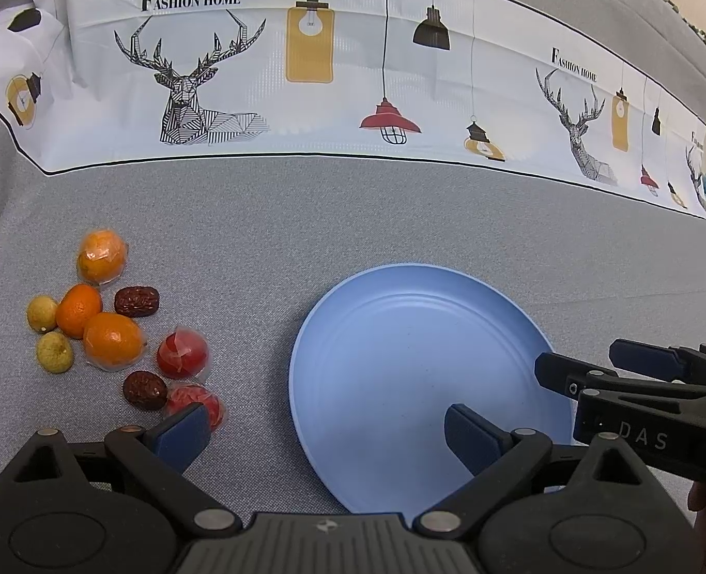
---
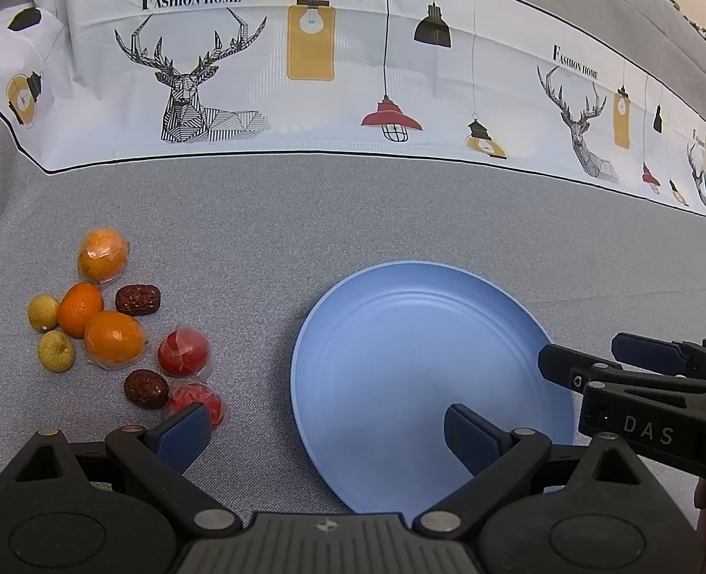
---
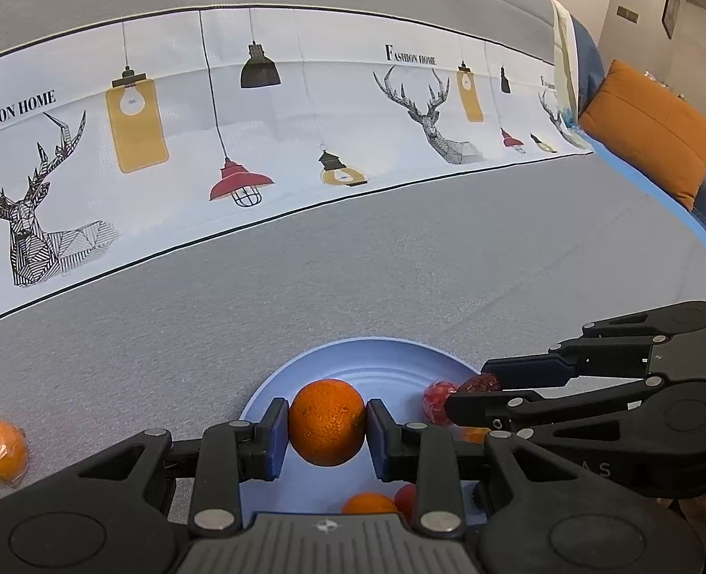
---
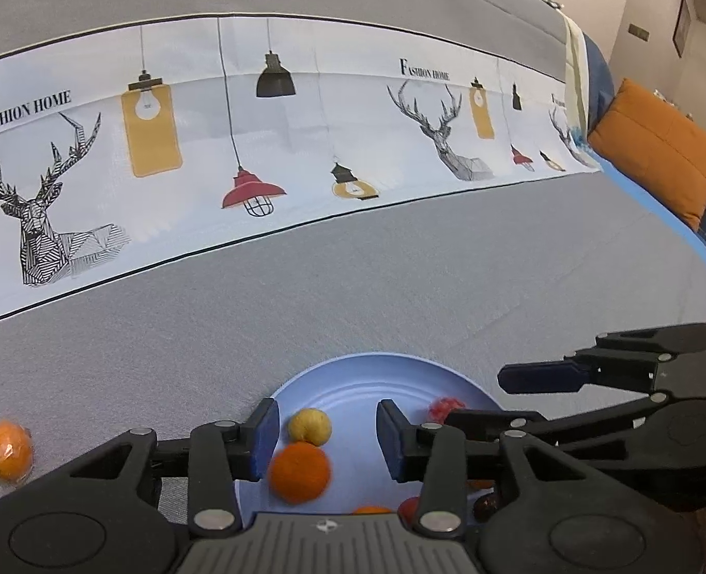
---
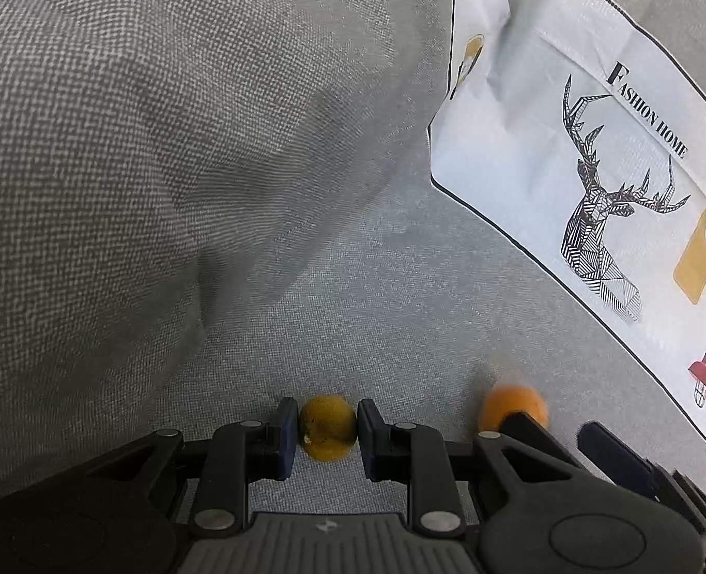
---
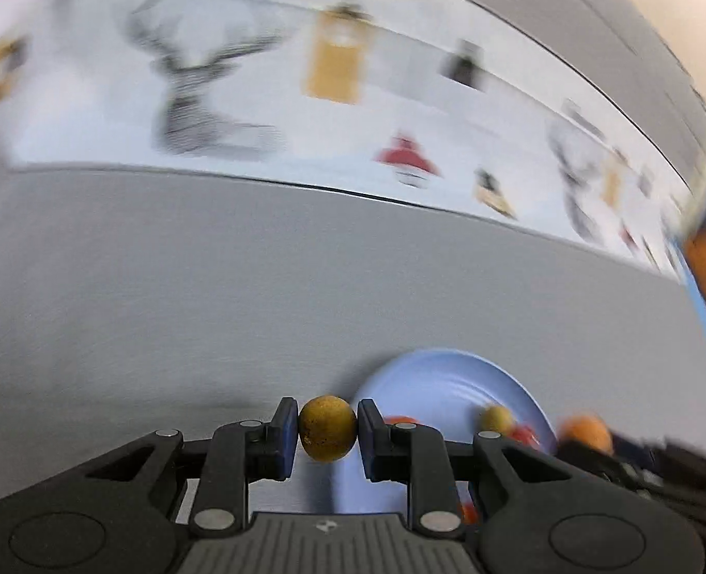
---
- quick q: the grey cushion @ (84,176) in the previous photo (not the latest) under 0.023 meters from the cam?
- No
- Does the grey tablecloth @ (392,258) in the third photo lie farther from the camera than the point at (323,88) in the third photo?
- No
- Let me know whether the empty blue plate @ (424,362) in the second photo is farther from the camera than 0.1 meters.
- Yes
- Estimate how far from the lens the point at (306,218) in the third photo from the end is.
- 0.432 meters
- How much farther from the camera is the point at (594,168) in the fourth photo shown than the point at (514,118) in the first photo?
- 0.461 meters
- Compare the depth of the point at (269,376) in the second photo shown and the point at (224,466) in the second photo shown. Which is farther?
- The point at (269,376) in the second photo shown
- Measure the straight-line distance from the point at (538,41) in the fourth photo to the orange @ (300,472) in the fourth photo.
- 1.109 meters
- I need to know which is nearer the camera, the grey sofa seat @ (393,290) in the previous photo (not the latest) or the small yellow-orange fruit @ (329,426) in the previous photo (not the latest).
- The small yellow-orange fruit
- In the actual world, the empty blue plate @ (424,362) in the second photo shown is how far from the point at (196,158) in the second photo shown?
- 0.297 meters
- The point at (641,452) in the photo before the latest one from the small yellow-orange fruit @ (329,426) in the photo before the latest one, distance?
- 0.289 meters
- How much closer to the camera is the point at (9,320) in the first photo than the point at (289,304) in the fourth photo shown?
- 0.128 meters
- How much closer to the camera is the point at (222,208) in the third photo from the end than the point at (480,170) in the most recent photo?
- 0.090 meters
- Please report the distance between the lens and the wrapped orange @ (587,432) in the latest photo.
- 0.178 meters
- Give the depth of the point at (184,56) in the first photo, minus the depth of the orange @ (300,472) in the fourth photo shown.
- 0.187 meters
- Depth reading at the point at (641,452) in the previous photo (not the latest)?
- 0.236 meters
